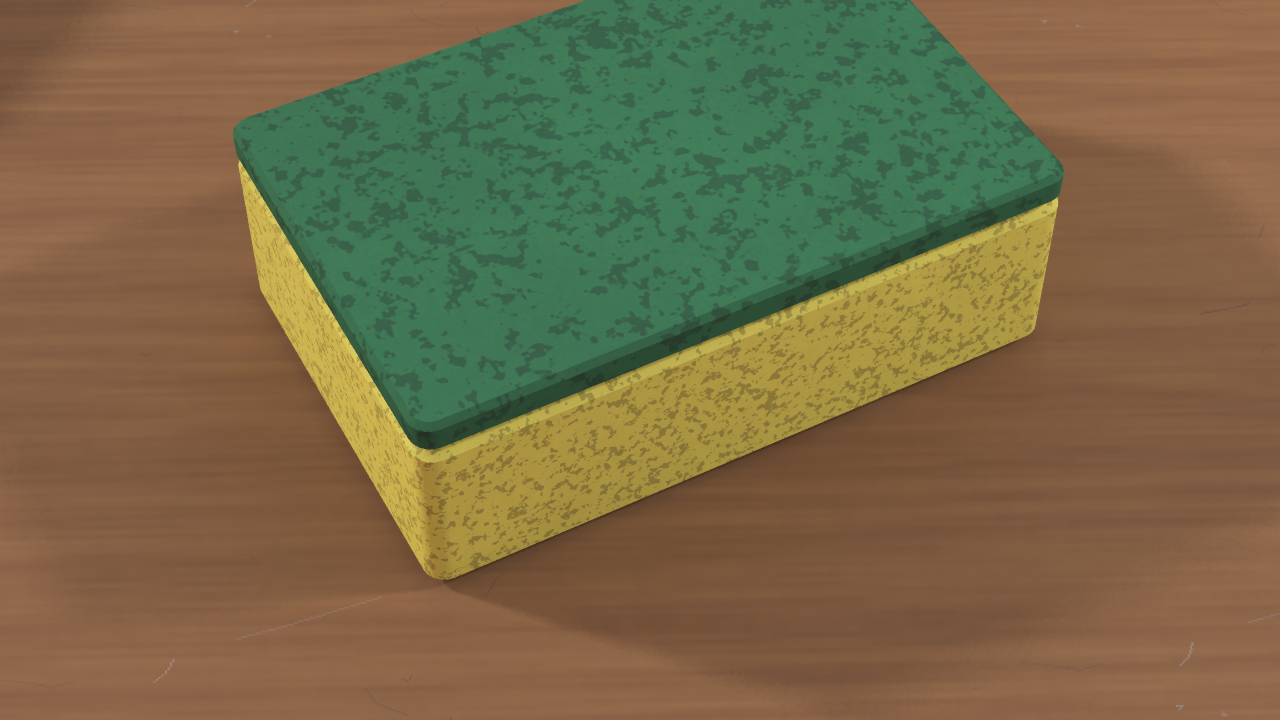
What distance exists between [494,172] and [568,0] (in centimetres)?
9.6

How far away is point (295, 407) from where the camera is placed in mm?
393

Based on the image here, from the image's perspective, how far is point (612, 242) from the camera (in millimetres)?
363

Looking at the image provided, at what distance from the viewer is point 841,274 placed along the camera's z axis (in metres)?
0.362

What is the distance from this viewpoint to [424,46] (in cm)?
45.1

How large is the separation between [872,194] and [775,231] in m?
0.017

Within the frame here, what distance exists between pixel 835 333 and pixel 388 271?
0.231 feet

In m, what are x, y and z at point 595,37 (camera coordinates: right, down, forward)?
(-0.007, -0.053, 0.394)

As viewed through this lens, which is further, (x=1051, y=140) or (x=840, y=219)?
(x=1051, y=140)

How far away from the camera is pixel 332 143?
0.378 metres

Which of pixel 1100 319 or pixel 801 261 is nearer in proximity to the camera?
pixel 801 261

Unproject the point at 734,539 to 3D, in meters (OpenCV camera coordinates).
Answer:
(0.015, 0.028, 0.375)

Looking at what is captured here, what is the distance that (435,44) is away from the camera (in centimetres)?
45.2

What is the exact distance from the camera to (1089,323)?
405 millimetres

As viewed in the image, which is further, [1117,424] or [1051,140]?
[1051,140]

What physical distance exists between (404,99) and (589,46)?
3.2cm

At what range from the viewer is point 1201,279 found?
412mm

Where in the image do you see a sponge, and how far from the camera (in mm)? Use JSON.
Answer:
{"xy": [637, 248], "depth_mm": 362}
